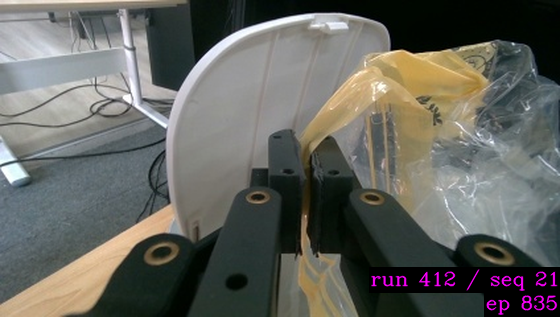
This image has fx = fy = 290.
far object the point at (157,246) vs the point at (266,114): the point at (266,114)
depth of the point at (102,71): 163 cm
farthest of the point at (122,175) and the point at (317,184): the point at (122,175)
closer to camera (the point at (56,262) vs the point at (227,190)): the point at (227,190)
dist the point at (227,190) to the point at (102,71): 185 cm
